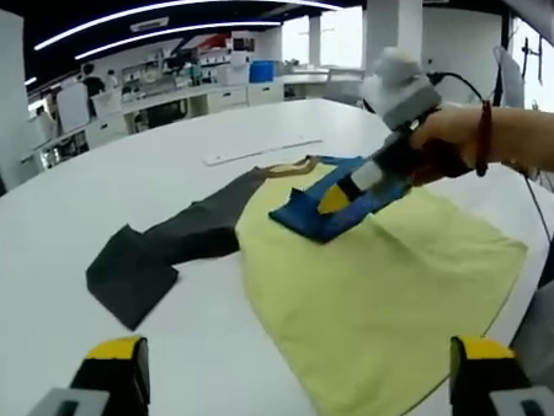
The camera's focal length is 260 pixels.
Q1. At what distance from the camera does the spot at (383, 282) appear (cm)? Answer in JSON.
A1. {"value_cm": 25.4}

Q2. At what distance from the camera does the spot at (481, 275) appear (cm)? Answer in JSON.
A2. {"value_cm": 24.1}

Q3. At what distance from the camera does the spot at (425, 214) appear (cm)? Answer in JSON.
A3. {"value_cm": 35.8}

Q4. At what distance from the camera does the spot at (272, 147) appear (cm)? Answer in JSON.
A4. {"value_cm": 63.7}

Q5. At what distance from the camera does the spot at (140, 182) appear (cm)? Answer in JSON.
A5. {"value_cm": 52.0}

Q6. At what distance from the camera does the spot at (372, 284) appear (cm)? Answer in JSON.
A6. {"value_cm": 25.3}

